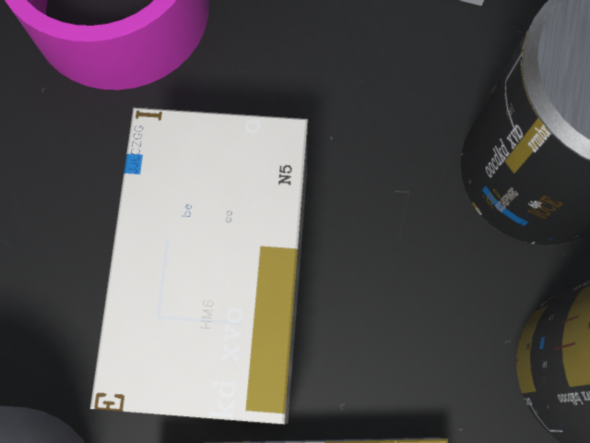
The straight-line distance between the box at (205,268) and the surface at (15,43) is 18 cm.
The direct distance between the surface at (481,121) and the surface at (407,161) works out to 5 cm.
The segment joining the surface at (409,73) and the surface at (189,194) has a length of 15 cm.
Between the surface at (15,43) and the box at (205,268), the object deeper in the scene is the surface at (15,43).
